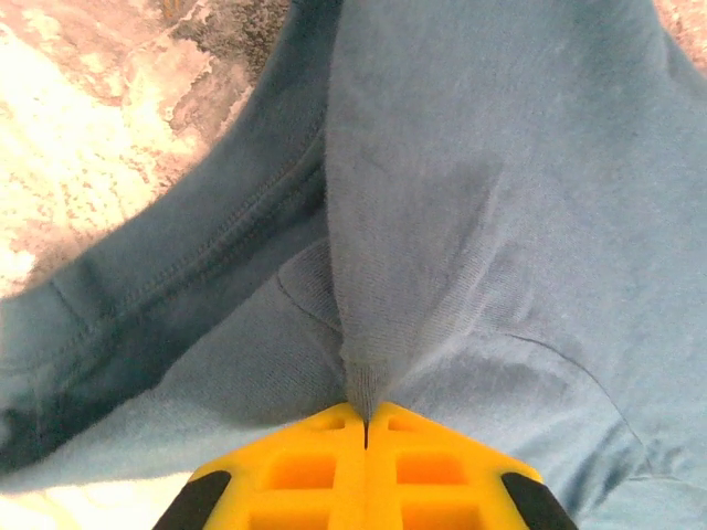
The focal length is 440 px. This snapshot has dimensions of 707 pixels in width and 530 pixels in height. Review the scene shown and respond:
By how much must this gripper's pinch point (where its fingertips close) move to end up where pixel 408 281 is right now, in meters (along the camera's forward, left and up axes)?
(0.032, -0.013, 0.031)

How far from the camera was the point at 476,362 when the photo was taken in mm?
153

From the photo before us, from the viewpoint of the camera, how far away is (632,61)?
13.2cm

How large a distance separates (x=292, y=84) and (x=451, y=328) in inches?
3.44

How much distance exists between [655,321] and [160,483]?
0.686ft

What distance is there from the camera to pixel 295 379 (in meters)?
0.121

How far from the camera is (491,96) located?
4.96 inches

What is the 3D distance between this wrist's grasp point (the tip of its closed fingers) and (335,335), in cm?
3.3

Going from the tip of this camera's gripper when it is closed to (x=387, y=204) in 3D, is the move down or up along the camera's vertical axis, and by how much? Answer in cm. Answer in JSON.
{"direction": "up", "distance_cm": 5.2}

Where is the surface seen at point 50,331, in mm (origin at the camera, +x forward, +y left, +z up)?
(124, 89, -19)

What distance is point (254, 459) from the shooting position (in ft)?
0.220

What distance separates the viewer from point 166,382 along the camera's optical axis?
0.123 m

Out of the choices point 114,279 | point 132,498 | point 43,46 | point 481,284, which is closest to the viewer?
point 43,46

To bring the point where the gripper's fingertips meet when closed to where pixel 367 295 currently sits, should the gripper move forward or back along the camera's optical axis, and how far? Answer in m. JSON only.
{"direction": "forward", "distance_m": 0.024}

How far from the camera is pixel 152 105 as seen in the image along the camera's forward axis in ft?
0.364

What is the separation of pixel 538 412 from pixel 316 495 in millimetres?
138

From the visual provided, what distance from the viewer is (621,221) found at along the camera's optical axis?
15.7 cm

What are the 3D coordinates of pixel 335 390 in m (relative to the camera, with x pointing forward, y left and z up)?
(0.121, 0.007, -0.035)

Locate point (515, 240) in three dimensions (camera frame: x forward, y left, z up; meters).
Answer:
(0.145, -0.052, 0.009)

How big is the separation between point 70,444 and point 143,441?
2.2cm

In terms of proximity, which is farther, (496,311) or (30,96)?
(496,311)

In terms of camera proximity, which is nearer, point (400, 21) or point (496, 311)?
point (400, 21)

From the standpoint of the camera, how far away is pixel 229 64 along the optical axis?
0.366 feet

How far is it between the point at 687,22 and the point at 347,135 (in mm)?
118

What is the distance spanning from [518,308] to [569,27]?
9.0 centimetres

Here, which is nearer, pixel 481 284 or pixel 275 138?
pixel 275 138

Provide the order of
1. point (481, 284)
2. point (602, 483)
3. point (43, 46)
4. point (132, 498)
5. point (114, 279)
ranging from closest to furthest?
point (43, 46)
point (114, 279)
point (481, 284)
point (132, 498)
point (602, 483)
